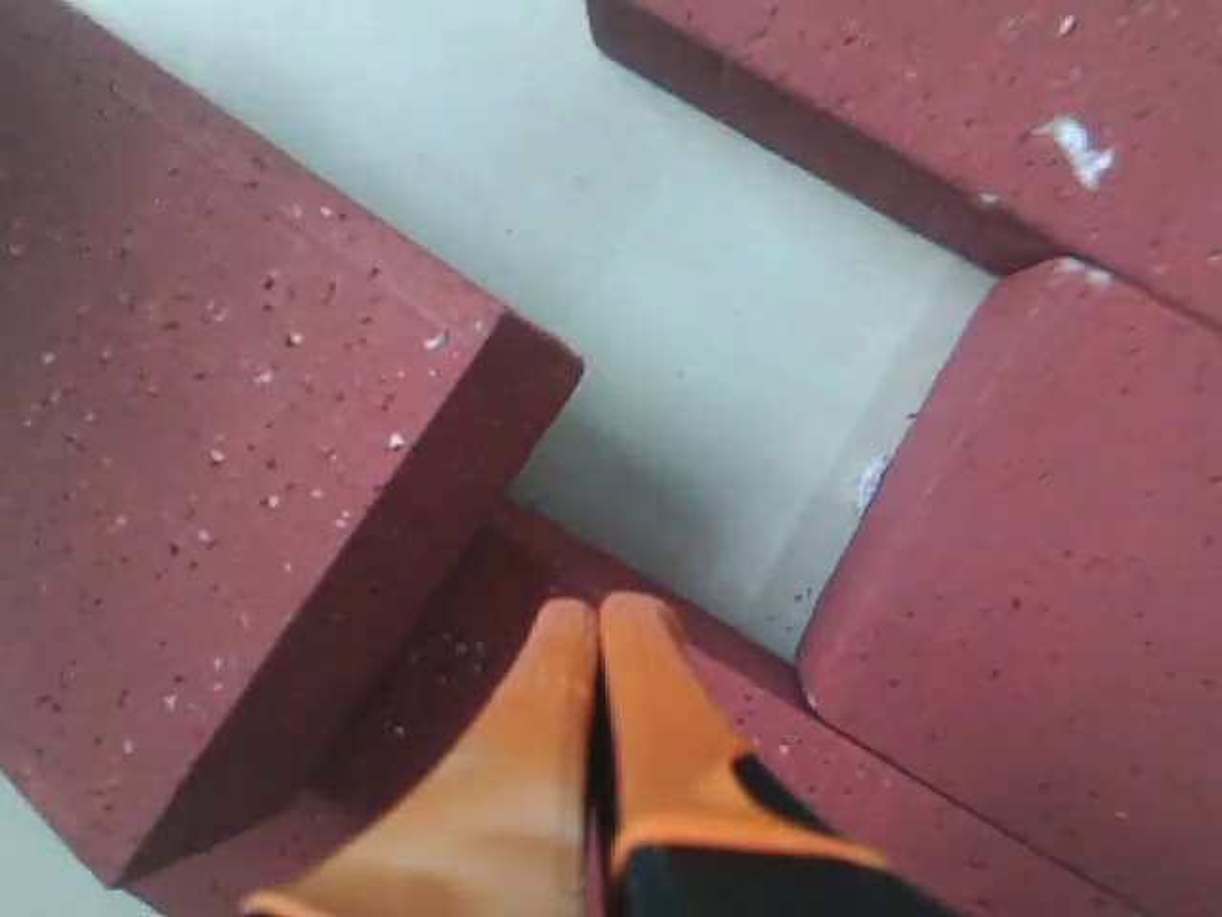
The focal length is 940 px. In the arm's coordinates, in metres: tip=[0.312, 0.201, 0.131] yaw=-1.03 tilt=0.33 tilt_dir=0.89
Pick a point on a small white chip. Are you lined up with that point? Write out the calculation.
Small white chip: pixel (1074, 144)
Where the gripper would land: (655, 510)
Offset right in the image ≈ 0.091 m
Offset up in the image ≈ 0.089 m
Image right, in the arm's axes = (cos(yaw), sin(yaw)) = (cos(-1.03), sin(-1.03)) = (0.515, -0.857)
Image up, in the arm's axes = (-sin(yaw), cos(yaw)) = (0.857, 0.515)
Move = offset right × image right + offset up × image up = 0.091 × (0.515, -0.857) + 0.089 × (0.857, 0.515) = (0.123, -0.032) m
Target = tip + move = (0.312, 0.201) + (0.123, -0.032) = (0.435, 0.169) m
Distance to move = √(0.123² + (-0.032)²) = 0.127 m
Lined up (within 0.02 m)? 0.127 ≥ 0.02, so no
